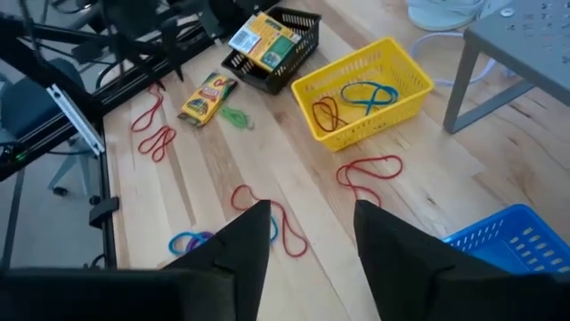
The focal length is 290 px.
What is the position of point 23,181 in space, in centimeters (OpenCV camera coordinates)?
(-196.9, 14.6, 215.9)

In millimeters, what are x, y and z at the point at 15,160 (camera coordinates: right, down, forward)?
(-604, -5, 643)

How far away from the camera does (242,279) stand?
0.065 metres

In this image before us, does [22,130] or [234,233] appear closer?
[234,233]

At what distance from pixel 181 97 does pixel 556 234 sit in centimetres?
58.3

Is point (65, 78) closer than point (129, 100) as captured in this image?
Yes

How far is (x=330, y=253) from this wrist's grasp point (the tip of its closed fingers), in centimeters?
25.3

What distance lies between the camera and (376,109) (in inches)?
16.22

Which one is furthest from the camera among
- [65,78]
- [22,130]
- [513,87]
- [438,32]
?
[22,130]

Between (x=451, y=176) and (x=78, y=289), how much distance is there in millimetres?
374

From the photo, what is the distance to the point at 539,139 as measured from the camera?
325mm

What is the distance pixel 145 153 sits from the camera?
53.6 centimetres

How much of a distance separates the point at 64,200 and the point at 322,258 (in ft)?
7.074

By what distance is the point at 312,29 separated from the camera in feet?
1.554

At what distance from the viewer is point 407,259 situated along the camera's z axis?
67 mm

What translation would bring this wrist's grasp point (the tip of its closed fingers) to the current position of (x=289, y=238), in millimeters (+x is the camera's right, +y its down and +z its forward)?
(-6, 78, 258)

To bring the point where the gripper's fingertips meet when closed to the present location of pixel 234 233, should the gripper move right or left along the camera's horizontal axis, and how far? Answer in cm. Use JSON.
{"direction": "left", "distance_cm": 2.4}

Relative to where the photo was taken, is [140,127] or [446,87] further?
[140,127]

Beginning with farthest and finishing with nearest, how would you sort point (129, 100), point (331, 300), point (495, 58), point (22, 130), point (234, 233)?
point (22, 130), point (129, 100), point (331, 300), point (495, 58), point (234, 233)

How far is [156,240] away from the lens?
433 mm

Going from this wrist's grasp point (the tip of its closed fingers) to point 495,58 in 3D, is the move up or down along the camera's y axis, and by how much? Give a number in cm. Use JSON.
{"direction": "up", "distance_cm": 10.2}

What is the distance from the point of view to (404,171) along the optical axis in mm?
358

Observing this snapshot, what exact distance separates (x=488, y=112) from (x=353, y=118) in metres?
0.167

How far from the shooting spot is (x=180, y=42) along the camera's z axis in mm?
632

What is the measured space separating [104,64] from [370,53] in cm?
67.2

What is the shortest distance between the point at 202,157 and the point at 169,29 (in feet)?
0.642

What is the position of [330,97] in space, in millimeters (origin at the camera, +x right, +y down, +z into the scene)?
(70, -98, 442)
